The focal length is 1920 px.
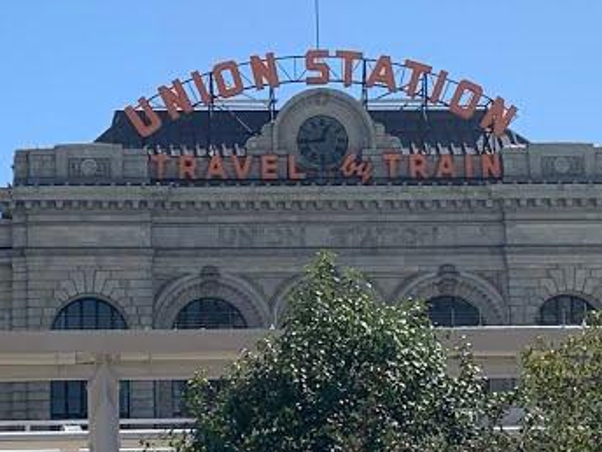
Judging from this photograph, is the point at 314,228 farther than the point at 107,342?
Yes

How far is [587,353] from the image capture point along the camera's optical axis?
23119 millimetres

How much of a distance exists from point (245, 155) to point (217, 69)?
3.43 metres

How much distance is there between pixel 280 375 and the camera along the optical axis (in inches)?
992

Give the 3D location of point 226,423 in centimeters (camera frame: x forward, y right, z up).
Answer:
(2513, -97, -256)

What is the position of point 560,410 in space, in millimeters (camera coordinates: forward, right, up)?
(22393, 3027, -2151)

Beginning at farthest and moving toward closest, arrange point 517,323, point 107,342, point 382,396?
point 517,323 → point 107,342 → point 382,396

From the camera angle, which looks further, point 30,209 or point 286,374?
point 30,209

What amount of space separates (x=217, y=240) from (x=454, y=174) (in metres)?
9.38

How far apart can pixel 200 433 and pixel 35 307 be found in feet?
154

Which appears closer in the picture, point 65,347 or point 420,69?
point 65,347

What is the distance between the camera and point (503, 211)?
73.1 metres

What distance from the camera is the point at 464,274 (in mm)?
72680

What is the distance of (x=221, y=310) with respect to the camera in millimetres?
72374

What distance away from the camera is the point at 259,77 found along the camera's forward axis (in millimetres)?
73576

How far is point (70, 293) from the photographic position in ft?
237

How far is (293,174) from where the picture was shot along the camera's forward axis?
2854 inches

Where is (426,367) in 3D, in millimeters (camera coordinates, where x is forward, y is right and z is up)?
(24969, 1623, -1827)

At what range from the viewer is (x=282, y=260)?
237 ft

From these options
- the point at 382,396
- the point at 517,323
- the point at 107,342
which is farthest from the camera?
the point at 517,323

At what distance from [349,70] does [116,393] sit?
4504cm

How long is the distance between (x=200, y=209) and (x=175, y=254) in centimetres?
194

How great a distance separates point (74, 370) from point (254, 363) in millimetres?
5340
